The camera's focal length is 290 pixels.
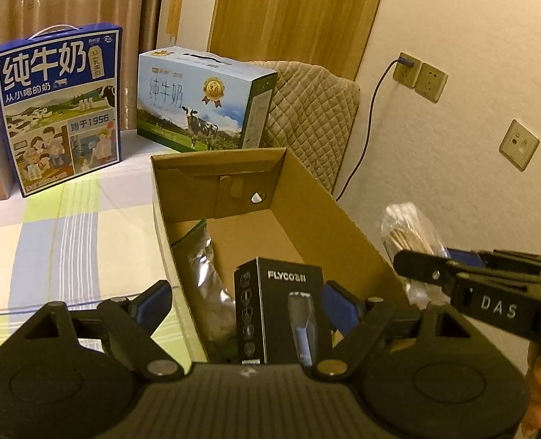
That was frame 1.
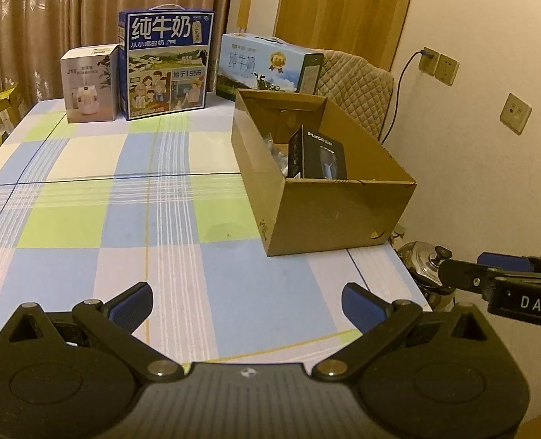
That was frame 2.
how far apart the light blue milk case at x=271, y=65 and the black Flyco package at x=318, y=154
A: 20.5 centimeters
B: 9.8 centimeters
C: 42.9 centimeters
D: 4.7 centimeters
C

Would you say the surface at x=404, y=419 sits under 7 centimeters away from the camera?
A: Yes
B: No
A

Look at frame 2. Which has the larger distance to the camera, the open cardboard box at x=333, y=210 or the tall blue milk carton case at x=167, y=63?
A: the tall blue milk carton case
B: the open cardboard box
A

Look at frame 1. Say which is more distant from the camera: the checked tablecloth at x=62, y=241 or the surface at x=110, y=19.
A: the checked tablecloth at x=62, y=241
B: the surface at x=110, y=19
B

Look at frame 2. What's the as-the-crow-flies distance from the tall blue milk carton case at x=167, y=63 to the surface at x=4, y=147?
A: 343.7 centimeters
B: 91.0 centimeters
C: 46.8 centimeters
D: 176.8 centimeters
C

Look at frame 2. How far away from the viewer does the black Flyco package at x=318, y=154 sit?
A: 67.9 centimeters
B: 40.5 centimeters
B

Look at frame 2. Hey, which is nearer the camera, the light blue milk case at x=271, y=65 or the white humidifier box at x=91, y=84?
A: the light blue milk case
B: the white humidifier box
B

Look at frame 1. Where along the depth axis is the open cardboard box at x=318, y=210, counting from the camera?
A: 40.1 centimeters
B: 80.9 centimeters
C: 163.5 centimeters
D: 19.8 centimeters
A

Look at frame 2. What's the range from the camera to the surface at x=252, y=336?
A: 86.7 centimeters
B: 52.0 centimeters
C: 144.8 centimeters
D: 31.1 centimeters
D

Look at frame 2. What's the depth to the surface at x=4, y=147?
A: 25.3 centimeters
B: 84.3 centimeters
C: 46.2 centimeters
C

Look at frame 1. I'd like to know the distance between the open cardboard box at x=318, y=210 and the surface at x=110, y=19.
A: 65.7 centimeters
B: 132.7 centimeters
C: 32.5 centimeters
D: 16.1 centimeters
B

